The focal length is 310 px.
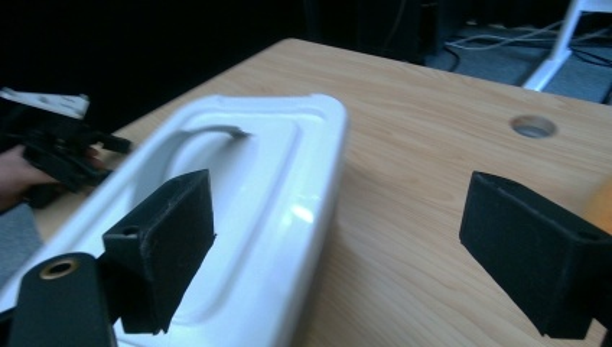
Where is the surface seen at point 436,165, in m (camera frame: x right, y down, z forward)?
(0.157, -0.009, 0.374)

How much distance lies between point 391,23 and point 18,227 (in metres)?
1.907

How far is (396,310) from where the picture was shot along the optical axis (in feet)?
0.863

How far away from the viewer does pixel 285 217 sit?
19.4 cm

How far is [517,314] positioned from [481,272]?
3.9cm

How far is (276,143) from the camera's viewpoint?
0.811 feet

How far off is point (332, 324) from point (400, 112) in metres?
0.319

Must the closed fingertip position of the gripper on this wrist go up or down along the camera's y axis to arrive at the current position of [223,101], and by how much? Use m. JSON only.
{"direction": "up", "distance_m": 0.075}

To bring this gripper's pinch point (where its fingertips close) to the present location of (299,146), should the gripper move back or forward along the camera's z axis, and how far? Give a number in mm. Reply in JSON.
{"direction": "forward", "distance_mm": 125}

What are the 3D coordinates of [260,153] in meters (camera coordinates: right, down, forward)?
(-0.035, -0.015, 0.245)

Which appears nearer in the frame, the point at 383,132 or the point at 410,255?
the point at 410,255

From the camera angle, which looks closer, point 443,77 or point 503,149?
point 503,149

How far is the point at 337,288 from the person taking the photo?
0.285 m

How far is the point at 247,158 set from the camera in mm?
246

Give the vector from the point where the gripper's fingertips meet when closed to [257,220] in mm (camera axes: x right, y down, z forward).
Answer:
(-39, 23, 87)

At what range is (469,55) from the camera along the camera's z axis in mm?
1739

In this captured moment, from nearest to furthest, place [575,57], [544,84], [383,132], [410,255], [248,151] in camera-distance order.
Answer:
[248,151] < [410,255] < [383,132] < [544,84] < [575,57]

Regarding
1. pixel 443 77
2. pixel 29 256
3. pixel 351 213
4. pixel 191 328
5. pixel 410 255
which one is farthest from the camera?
pixel 29 256

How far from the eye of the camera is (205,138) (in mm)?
274

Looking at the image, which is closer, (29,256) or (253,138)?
(253,138)

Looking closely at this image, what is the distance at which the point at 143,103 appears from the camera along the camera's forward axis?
753 mm

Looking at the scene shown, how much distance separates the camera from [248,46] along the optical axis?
100.8cm

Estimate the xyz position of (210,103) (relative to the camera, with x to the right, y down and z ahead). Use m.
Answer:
(-0.092, -0.067, 0.304)

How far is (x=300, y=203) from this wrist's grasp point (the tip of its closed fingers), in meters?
0.087

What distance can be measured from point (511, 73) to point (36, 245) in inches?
89.46

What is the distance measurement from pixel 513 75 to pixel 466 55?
29.9 centimetres

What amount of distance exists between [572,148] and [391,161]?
0.202 m
